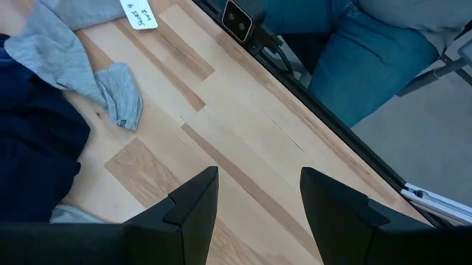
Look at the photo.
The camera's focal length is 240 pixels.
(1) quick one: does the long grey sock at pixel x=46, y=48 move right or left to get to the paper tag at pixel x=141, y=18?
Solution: right
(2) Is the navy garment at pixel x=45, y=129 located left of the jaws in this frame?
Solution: yes
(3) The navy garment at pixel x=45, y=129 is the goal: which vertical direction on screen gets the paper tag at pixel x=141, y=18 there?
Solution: down
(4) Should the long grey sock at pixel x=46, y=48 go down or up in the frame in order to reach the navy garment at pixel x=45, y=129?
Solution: down
